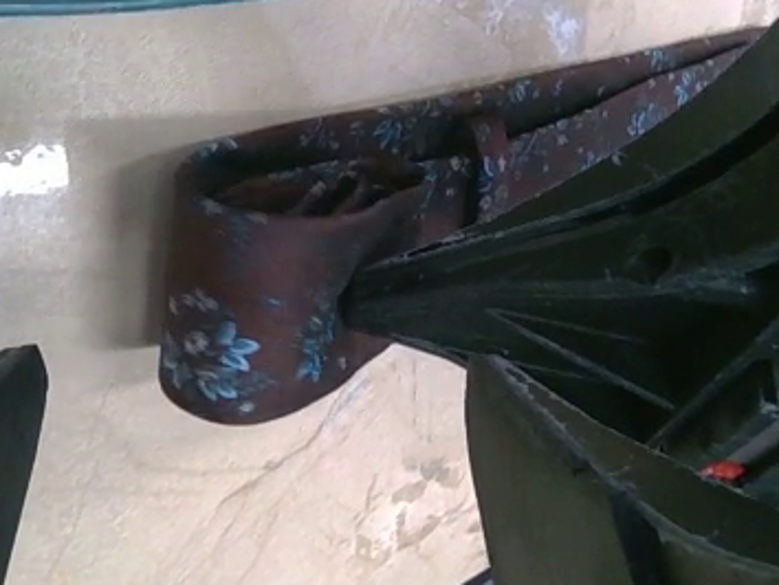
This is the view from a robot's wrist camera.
How close are the fingertips to the roll at [265, 282], distance-wise? A rough figure will do. Reply in plain English.
About 4 cm.
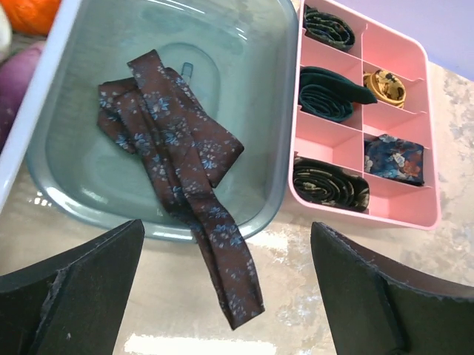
How close are the fingertips to the pink divided tray at [426, 218], distance-wise? A rough figure will do. Reply in plain English.
About 36 cm.
